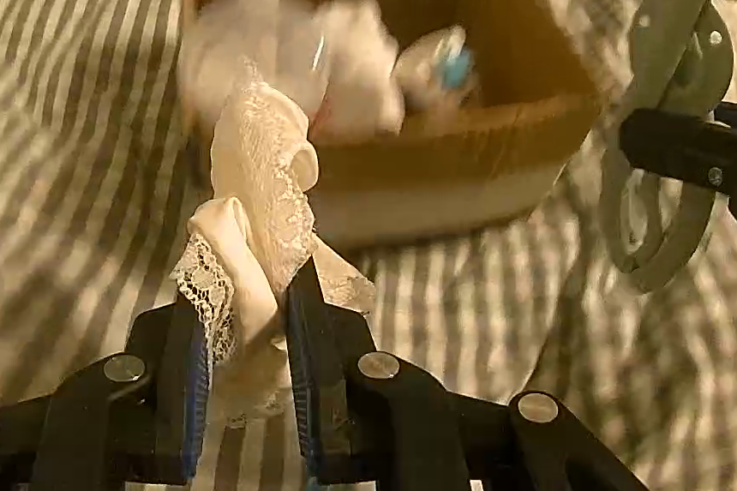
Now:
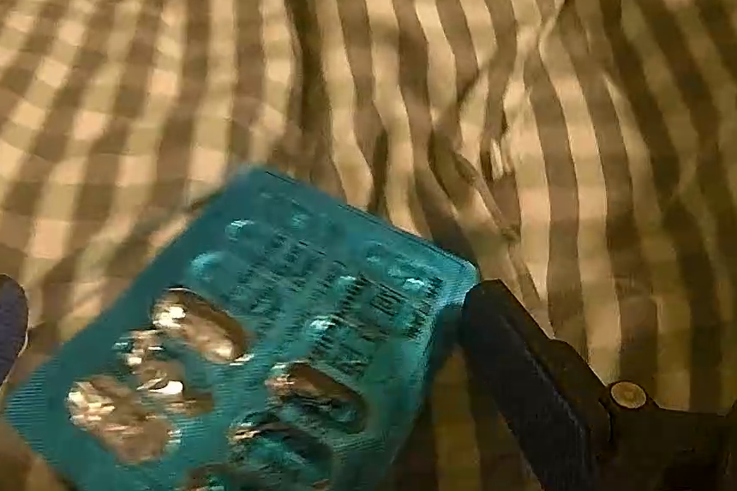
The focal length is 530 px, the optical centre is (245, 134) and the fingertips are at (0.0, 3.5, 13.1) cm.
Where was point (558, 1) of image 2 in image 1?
[527, 376]
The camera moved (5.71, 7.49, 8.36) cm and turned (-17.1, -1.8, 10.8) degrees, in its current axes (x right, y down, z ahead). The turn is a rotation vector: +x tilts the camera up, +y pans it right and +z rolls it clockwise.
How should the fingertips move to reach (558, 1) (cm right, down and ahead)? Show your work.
Match in image 1: (527, 376)
Lens distortion: too large to triangulate
Estimated depth ~ 16.5 cm
Right of the camera ~ 11.5 cm
Down from the camera ~ -4.9 cm
Offset = (right, down, depth) - fingertips = (11.5, -4.9, 16.5) - (0.0, 3.5, 13.1) = (11.5, -8.4, 3.4) cm
Between the fingers? no
